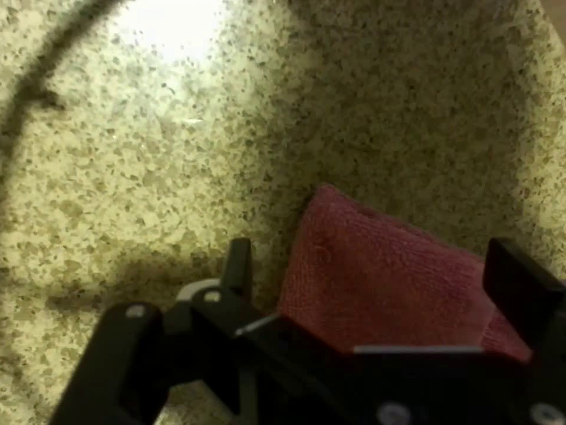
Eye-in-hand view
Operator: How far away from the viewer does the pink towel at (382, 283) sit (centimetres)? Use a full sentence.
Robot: The depth at the pink towel at (382, 283) is 19.4 cm.
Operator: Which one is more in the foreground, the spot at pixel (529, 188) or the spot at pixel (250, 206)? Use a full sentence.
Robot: In the depth comparison of the spot at pixel (529, 188) and the spot at pixel (250, 206), the closer one is the spot at pixel (250, 206).
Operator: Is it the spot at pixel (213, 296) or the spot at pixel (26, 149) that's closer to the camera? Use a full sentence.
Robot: Between the spot at pixel (213, 296) and the spot at pixel (26, 149), the lens is nearest to the spot at pixel (213, 296).
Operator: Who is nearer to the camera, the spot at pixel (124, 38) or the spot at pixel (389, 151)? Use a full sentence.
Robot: Looking at the spot at pixel (124, 38) and the spot at pixel (389, 151), what sits nearer the lens is the spot at pixel (124, 38).
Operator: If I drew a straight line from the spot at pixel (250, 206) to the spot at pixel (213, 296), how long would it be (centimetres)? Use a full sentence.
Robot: The distance of the spot at pixel (250, 206) from the spot at pixel (213, 296) is about 10.2 cm.
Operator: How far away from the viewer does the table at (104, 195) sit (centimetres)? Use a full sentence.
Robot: The camera is separated from the table at (104, 195) by 19.9 cm.
